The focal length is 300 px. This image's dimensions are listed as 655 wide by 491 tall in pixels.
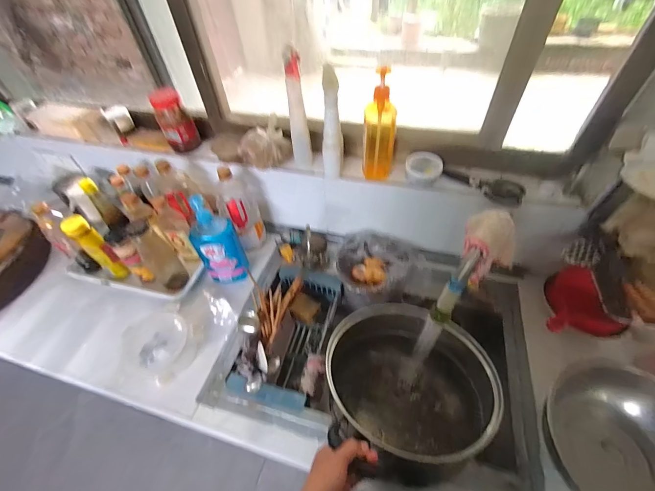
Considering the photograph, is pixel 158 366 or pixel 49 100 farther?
pixel 49 100

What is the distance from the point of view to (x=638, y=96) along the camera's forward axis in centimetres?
58.4

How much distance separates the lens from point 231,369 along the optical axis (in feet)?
2.41

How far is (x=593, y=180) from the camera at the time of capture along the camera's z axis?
68.2cm

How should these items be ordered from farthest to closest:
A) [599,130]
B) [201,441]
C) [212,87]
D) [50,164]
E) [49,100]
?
1. [201,441]
2. [50,164]
3. [49,100]
4. [212,87]
5. [599,130]

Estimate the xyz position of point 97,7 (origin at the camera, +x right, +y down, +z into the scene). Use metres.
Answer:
(-1.369, -1.419, 1.773)

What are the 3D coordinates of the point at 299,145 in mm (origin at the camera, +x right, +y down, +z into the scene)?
(-75, -264, 790)

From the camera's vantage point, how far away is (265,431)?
0.66 m

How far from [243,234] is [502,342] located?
0.76 m

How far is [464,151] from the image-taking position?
2.594ft

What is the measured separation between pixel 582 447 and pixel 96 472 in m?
1.92

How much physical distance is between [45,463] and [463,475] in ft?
6.00

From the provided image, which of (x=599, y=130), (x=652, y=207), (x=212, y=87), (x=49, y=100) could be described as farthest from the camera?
(x=49, y=100)

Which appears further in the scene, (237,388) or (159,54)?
(159,54)

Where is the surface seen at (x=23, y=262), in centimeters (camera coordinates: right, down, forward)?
(-96.0, 5.3, 93.9)

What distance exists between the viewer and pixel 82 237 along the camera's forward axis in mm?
806

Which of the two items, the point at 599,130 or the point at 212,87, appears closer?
the point at 599,130

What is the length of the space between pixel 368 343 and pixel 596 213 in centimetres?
59.8

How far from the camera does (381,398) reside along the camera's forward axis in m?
0.67

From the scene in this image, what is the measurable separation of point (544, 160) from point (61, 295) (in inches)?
55.25

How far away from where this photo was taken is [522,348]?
729 mm

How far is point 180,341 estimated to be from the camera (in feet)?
2.35

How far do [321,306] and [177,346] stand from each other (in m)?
0.40
